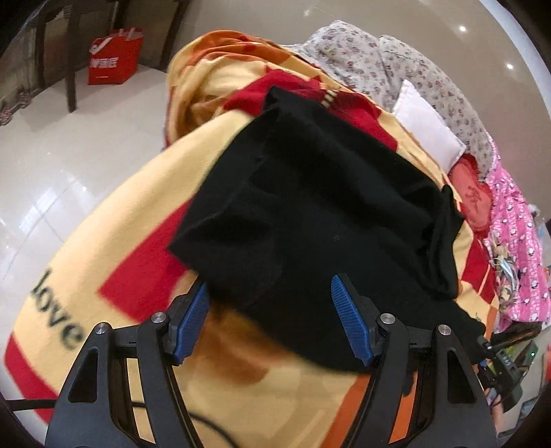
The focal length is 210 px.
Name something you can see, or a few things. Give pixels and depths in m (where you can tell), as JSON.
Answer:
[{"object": "tiled floor", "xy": [52, 165]}, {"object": "red bag", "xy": [114, 57]}, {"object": "black pants", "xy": [320, 221], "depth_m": 0.160}, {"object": "floral quilt", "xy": [379, 65], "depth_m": 0.605}]

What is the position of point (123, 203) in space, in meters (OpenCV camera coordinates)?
(-0.104, -0.015, 0.120)

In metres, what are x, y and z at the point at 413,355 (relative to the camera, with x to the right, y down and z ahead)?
(0.058, 0.053, 0.060)

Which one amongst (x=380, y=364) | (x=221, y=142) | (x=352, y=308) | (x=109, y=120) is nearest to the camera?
(x=380, y=364)

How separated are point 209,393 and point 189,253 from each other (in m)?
0.084

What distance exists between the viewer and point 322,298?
0.137 m

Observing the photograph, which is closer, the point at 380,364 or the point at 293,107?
the point at 380,364

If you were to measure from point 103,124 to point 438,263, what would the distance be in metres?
1.272

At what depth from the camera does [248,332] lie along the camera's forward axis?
120 millimetres

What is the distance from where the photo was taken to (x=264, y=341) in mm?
121

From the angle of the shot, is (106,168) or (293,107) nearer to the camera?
(293,107)

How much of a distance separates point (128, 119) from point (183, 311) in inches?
44.46

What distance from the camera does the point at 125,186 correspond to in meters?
0.129

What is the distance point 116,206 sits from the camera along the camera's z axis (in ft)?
0.385

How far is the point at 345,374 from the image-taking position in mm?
129

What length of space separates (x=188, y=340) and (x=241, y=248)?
6.1 cm

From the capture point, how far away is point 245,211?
126 millimetres

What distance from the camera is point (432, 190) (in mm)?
197
